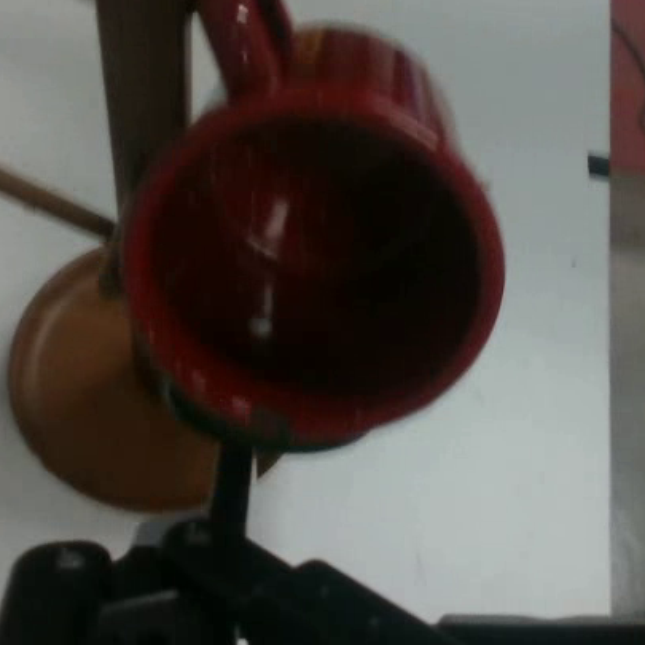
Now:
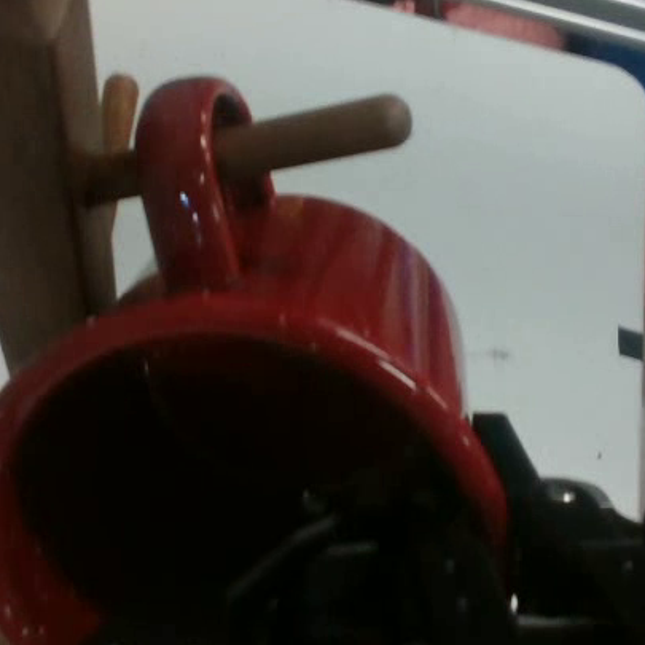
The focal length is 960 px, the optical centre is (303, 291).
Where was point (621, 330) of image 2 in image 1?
[591, 157]
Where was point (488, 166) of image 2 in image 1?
[465, 19]
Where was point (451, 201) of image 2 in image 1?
[434, 53]
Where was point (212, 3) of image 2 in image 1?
out of view
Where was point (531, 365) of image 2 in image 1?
[512, 191]
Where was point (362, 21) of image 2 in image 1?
out of view
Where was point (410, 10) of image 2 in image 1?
out of view
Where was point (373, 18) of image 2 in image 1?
out of view
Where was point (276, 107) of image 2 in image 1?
out of view
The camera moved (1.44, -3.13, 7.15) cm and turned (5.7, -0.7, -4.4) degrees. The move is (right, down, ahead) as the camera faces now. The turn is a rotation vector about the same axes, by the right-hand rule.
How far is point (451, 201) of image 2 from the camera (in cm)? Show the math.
Match in image 1: (434, 53)
Lens distortion: small
Corrected for the turn = (434, 53) rotated by (-5.7, 0.7, 4.4) degrees = (457, 163)
Disparity in y = 163 − 201 = -38 px
Pixels from centre = 163 − 291 = -128 px
Depth = (focal length × move down − pixels from centre × move ahead) / disparity = (960 × (-3.13) − (-128) × 7.15) / (-38) = (-3004.8 − (-915.2)) / (-38) = -2089.6 / (-38) = 55.0 cm
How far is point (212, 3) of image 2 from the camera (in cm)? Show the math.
Match in image 1: out of view, so can't triangulate
Depth ≈ 60.9 cm
